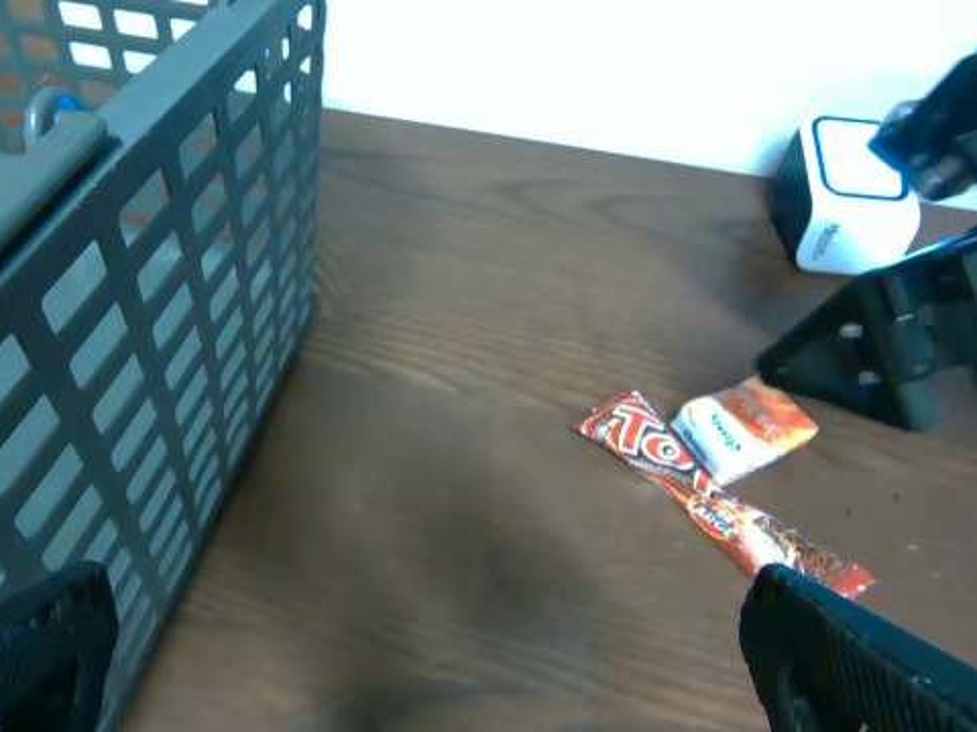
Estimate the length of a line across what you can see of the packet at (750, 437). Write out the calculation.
Physical size ≈ 5.1 cm
Edge pixels: (724, 390), (766, 464)
Size in the image = sqrt((766 - 724)^2 + (464 - 390)^2) = 85 px
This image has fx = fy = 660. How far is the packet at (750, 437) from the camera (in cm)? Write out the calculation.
Depth = focal length * physical size / size in the image = 660 * 5.1 / 85 = 39.6 cm
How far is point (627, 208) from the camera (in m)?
0.599
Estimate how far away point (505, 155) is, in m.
0.645
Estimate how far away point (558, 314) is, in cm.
50.7
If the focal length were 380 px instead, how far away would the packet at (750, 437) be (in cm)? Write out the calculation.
Depth = focal length * physical size / size in the image = 380 * 5.1 / 85 = 22.8 cm
